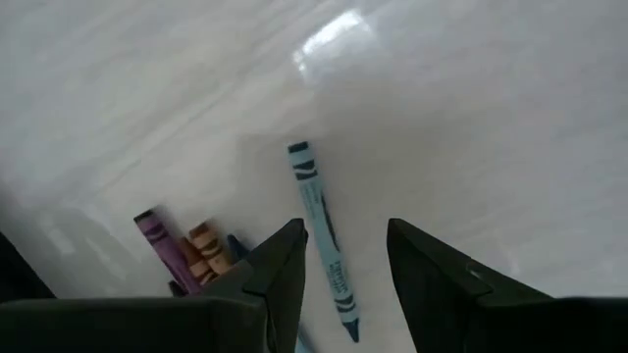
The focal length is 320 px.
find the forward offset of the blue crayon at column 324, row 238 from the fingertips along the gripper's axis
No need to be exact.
1 inch
